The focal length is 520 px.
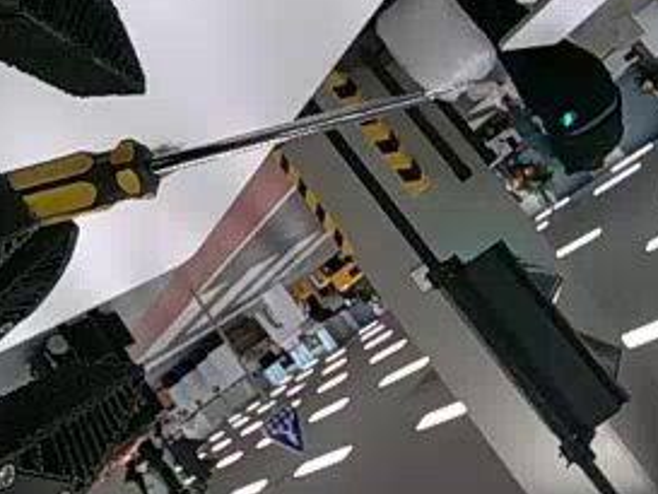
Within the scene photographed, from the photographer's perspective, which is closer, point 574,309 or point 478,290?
point 478,290

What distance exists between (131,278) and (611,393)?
5.456 feet

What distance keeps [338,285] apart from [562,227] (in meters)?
4.757

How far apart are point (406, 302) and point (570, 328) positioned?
121.0 cm

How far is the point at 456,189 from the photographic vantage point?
2850 mm

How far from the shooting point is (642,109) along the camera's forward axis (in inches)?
431.15

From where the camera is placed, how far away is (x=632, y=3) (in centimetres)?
639.9

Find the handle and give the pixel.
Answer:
(80, 184)

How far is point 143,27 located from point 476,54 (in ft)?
7.432

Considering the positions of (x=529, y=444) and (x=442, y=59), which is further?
(x=529, y=444)

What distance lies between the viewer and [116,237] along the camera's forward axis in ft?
2.312

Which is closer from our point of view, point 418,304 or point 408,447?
point 418,304

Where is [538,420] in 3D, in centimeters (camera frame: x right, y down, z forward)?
(109.5, 90.6, 273.9)

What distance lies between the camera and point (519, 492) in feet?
11.140

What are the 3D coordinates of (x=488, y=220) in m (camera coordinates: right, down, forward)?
(0.879, -0.148, 2.877)

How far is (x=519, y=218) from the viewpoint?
9.745 feet

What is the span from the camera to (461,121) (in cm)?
287.5

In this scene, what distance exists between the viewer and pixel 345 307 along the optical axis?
11465 millimetres
